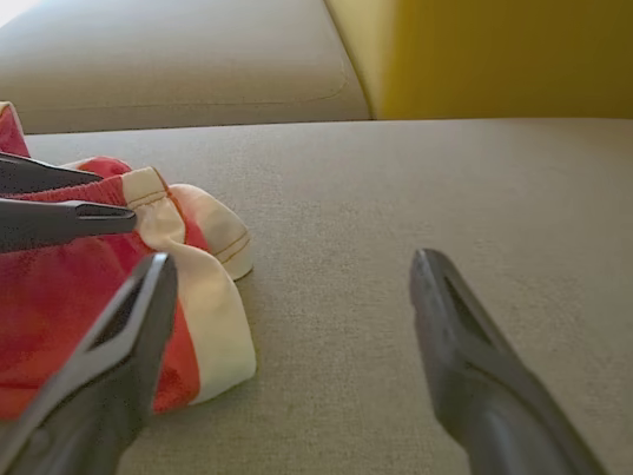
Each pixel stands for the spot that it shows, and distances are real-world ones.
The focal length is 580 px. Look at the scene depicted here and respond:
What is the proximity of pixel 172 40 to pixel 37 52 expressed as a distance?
0.174 metres

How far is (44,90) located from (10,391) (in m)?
0.528

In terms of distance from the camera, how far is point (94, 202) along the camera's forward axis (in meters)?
0.253

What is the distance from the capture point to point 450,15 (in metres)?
0.611

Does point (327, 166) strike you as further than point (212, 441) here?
Yes

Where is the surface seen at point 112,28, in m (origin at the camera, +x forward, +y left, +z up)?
(0.815, 0.295, 0.302)

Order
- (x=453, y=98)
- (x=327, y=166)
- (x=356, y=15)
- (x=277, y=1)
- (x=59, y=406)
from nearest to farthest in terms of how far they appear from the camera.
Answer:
(x=59, y=406)
(x=327, y=166)
(x=453, y=98)
(x=356, y=15)
(x=277, y=1)

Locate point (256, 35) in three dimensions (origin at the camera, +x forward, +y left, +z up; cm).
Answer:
(79.7, 8.4, 28.1)

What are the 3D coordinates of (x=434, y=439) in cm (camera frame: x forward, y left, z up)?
(23.6, -4.6, -8.0)

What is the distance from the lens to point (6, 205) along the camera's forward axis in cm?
22.4

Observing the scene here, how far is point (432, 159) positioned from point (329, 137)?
84mm

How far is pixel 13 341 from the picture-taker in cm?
23.5

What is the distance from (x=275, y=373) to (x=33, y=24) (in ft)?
2.738

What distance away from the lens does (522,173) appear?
41.7cm

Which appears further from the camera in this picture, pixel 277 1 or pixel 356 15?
pixel 277 1

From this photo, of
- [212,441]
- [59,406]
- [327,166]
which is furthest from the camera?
[327,166]

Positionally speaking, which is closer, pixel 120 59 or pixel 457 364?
pixel 457 364

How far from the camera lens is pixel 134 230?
0.858 feet

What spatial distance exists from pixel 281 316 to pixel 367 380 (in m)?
0.054

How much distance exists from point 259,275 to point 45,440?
24.0 cm

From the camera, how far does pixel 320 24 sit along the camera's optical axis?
900 millimetres

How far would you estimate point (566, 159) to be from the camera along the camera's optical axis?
1.457 ft

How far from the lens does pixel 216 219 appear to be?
0.966 feet
